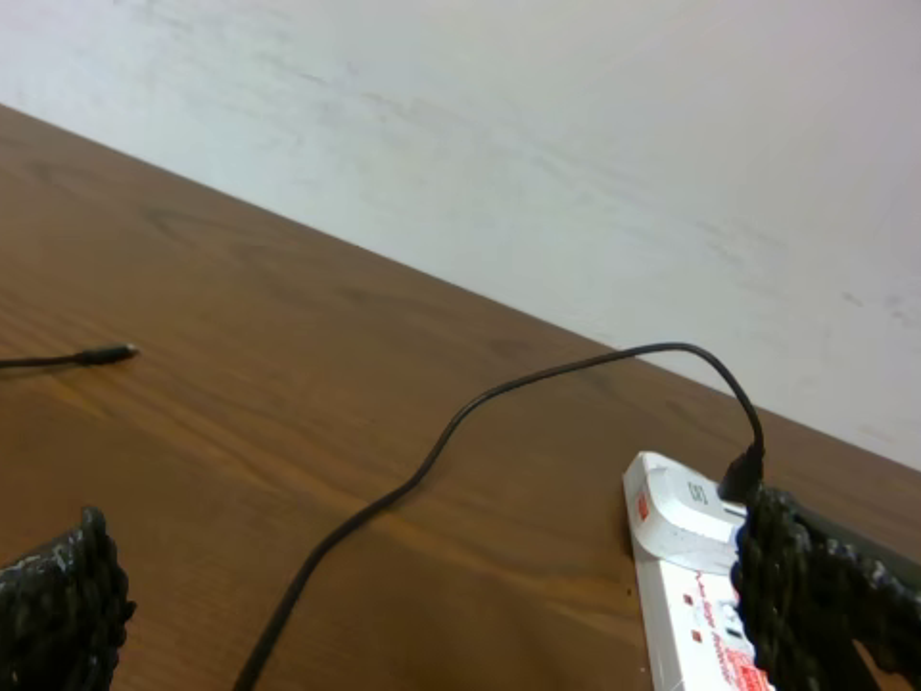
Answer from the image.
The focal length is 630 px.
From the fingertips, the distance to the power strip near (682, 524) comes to 10.7 in.
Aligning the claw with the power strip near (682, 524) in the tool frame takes 5.4 in right and 5.8 in down.
